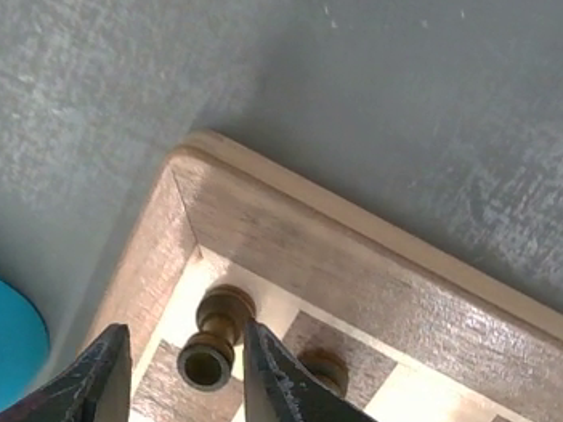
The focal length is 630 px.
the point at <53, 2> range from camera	0.181 m
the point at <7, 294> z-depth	0.207 m
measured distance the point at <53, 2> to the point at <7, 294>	0.098 m
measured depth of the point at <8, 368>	0.191 m
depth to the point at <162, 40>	0.181 m
